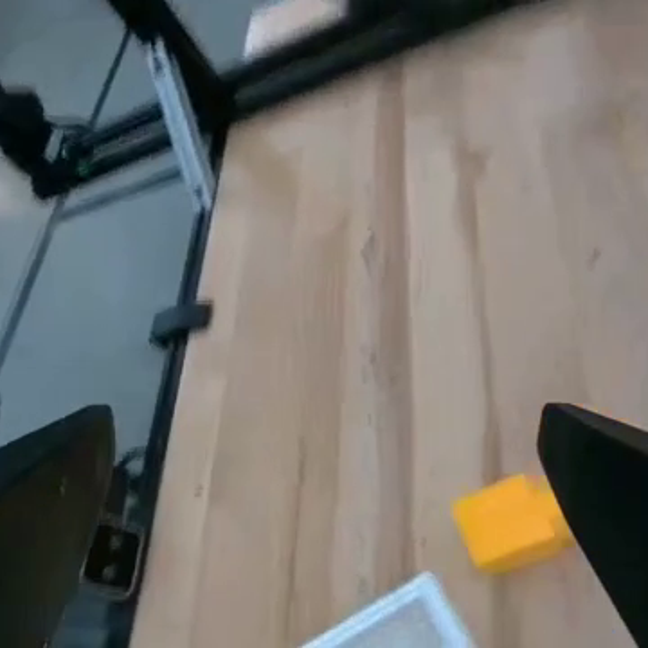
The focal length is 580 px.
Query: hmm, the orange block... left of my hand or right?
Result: right
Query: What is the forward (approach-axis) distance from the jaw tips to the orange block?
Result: 4.5 inches
